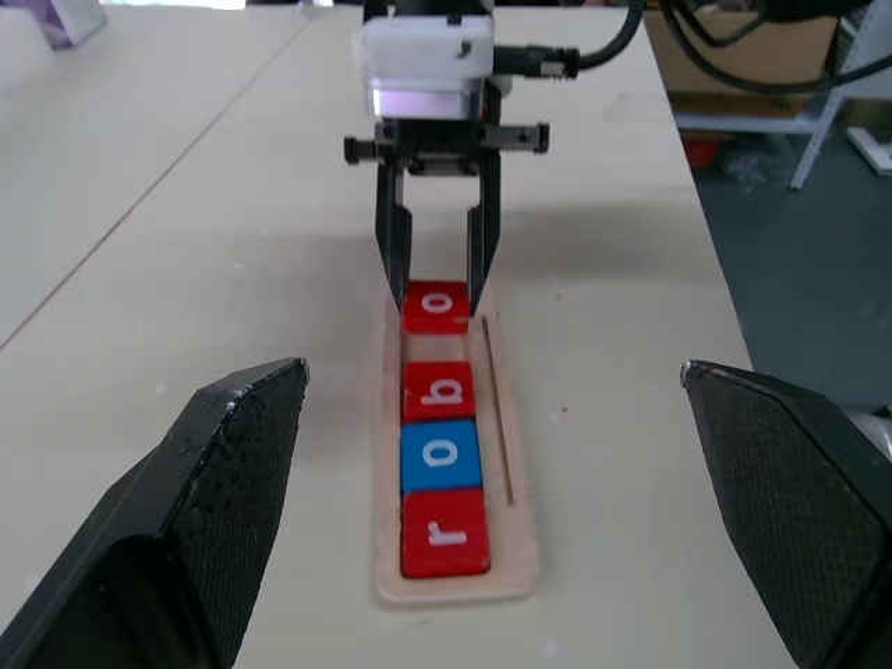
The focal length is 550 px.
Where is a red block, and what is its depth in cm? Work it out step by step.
Position in the image: (443, 521)
Edge pixels: (440, 491), (447, 576)
Size in the image = √((447 - 440)² + (576 - 491)²) = 85 px
True size ≈ 3.1 cm
Depth = focal length · true size / size in the image = 550 · 3.1 / 85 = 20.1 cm
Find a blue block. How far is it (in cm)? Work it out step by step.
Position in the image: (438, 452)
Edge pixels: (400, 459), (478, 452)
Size in the image = √((478 - 400)² + (459 - 452)²) = 78 px
True size ≈ 3.1 cm
Depth = focal length · true size / size in the image = 550 · 3.1 / 78 = 21.9 cm
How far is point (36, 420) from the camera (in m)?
0.241
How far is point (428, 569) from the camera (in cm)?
19.0
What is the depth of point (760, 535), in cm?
7.9
